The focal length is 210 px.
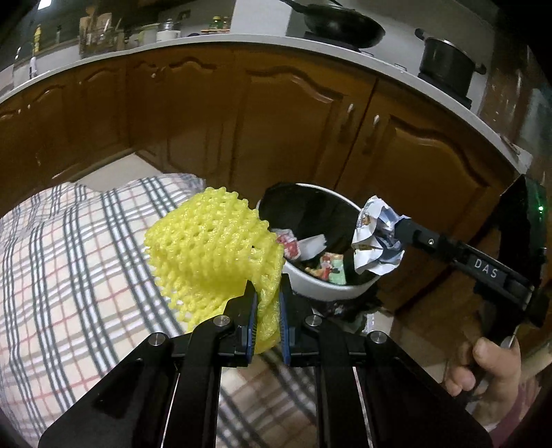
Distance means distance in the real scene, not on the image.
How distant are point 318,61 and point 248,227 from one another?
53.8 centimetres

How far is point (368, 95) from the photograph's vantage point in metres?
0.402

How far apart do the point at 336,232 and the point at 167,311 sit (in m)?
0.307

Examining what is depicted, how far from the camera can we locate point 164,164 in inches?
42.49

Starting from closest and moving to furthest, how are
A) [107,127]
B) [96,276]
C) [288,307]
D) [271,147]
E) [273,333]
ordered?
[288,307] → [273,333] → [96,276] → [271,147] → [107,127]

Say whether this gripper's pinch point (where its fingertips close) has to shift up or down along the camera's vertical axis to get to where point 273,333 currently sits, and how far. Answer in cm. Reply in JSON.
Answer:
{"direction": "down", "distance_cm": 2.5}

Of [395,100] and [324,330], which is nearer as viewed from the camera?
[324,330]

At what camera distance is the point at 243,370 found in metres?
0.159

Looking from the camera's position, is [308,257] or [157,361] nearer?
[157,361]

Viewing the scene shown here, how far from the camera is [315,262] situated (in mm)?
353

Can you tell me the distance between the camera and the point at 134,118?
101.8 cm

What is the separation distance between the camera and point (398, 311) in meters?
0.733

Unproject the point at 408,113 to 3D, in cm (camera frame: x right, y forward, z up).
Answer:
(33.8, 36.9, 27.0)

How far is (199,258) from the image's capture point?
102 millimetres

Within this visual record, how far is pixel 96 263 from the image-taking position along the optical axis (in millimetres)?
202

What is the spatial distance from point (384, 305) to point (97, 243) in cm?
91.7

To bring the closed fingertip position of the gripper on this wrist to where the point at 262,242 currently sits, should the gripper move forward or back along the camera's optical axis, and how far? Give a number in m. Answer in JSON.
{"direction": "back", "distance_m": 0.023}

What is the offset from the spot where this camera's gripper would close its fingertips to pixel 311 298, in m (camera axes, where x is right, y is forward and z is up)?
(0.052, 0.098, -0.047)

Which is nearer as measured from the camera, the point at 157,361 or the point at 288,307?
the point at 157,361

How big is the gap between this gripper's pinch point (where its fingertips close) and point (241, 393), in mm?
112

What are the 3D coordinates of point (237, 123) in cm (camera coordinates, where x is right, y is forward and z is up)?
(-9.9, 66.7, 35.4)

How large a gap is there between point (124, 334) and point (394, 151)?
621mm

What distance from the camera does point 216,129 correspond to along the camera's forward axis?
0.730 m

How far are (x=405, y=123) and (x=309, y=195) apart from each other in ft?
1.080

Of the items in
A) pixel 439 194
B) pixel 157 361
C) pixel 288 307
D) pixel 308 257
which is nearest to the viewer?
pixel 157 361

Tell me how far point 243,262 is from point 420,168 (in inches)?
21.27

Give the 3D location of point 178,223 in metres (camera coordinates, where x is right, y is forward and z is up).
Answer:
(-0.050, 0.115, 0.002)
